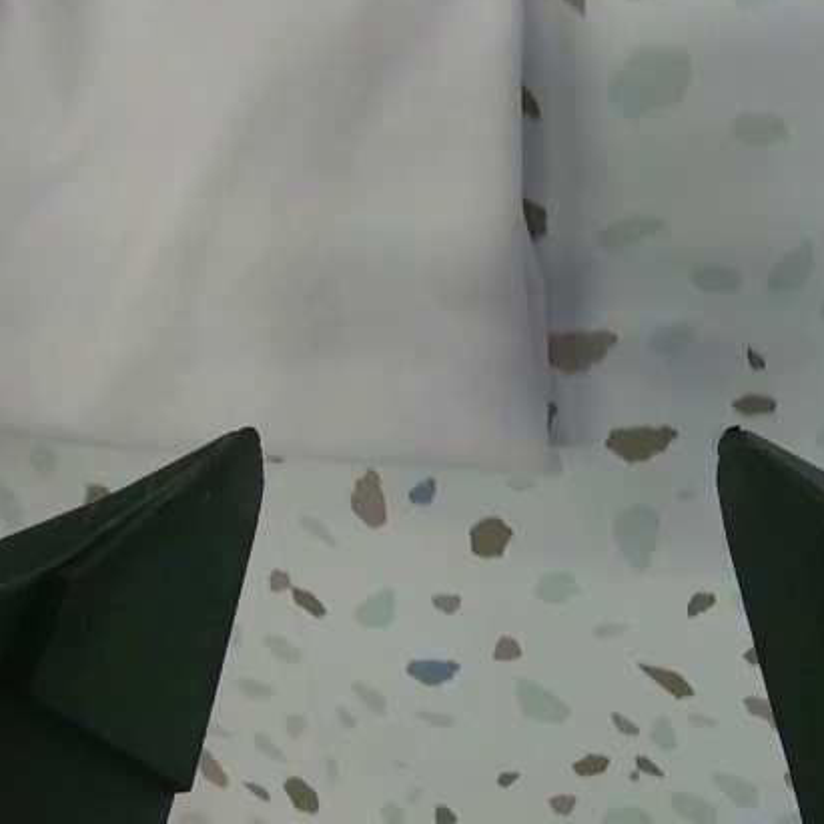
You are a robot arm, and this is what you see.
> How much approach distance remains between the fingertips and the cloth @ column 179, row 121, in centimeters?
around 10.6 cm
> Operator question: is the cloth @ column 179, row 121 to the gripper's left in this view?
yes
